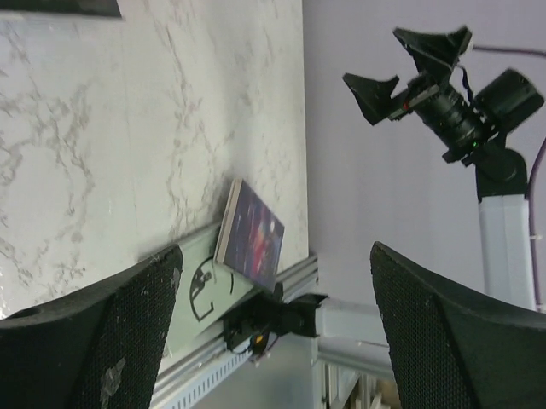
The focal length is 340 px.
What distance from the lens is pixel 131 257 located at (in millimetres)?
437

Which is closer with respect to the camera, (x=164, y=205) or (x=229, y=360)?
(x=164, y=205)

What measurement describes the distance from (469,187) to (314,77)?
1.512 feet

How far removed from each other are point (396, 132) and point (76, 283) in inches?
27.91

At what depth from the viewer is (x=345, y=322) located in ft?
1.85

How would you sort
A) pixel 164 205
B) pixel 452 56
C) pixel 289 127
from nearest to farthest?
pixel 452 56, pixel 164 205, pixel 289 127

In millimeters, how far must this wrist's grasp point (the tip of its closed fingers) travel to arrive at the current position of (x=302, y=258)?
732

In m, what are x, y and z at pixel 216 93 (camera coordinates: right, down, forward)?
(-0.106, -0.192, 0.568)

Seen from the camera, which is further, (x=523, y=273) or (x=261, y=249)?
(x=261, y=249)

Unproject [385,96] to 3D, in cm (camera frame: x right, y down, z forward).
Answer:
(16.0, -16.3, 49.7)

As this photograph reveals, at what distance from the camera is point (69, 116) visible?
365mm

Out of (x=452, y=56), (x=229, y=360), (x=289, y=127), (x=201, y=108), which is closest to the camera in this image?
(x=452, y=56)

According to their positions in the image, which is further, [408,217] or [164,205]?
[408,217]

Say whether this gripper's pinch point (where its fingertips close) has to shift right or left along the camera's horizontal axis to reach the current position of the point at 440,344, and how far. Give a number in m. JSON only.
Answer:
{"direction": "right", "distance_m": 0.043}

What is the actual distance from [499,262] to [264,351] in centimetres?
47.6

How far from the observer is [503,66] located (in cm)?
67.3

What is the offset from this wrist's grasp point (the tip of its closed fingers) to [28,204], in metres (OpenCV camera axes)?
(-0.250, -0.020, 0.184)

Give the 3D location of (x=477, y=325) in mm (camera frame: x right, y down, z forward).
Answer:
(41, 25, 67)

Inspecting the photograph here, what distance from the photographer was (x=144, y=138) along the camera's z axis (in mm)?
449

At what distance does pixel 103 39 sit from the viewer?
0.39 metres

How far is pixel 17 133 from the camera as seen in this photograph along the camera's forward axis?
0.32 metres

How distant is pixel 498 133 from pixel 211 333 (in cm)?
53.1

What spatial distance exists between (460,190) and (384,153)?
18.9 cm

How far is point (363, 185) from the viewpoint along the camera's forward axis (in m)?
0.85

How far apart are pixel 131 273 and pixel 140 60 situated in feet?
1.37

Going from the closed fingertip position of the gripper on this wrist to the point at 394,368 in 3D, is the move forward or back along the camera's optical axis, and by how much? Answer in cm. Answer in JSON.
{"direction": "back", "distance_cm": 3.2}

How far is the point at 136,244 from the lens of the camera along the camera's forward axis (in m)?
0.44
